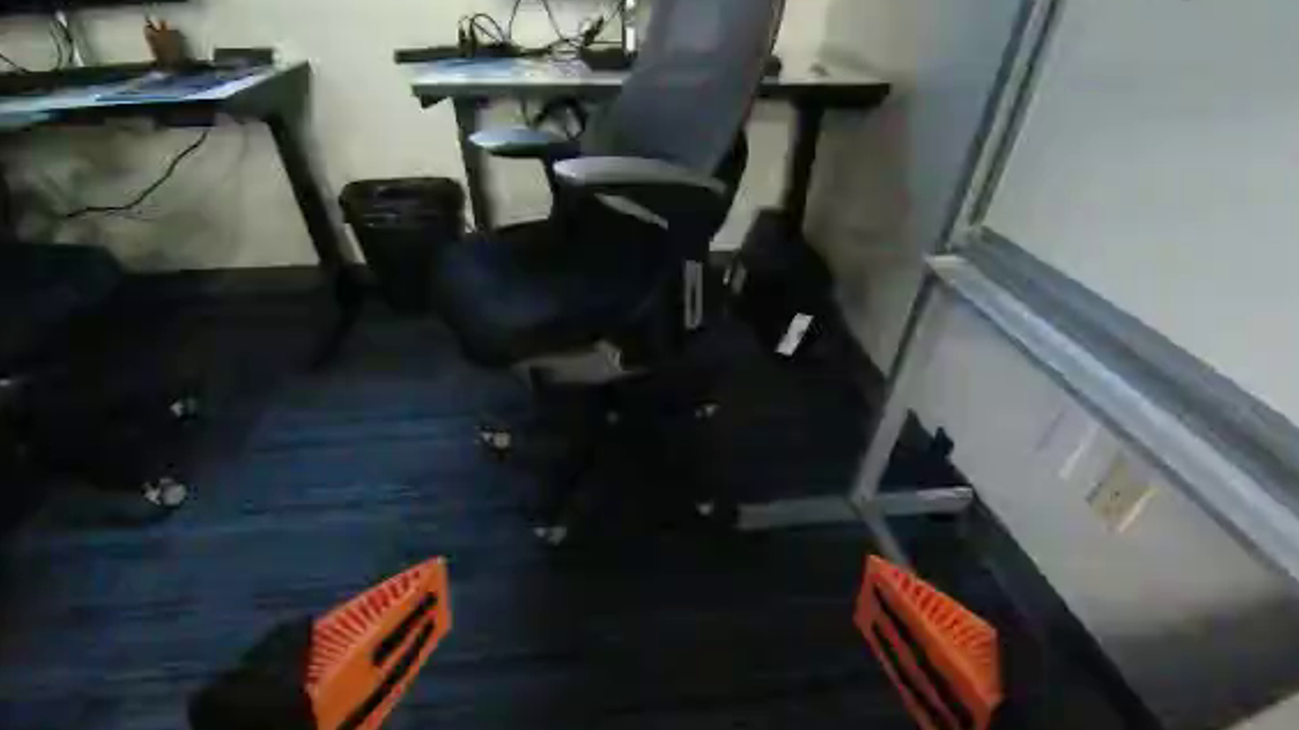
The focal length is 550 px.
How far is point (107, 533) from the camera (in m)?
1.235
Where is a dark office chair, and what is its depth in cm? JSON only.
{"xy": [710, 67], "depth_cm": 89.9}
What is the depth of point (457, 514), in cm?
130.3
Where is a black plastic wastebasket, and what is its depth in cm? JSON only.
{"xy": [404, 233], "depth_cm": 184.1}
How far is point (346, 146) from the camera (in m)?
1.847
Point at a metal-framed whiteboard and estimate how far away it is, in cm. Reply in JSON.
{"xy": [1244, 171], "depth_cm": 45.6}
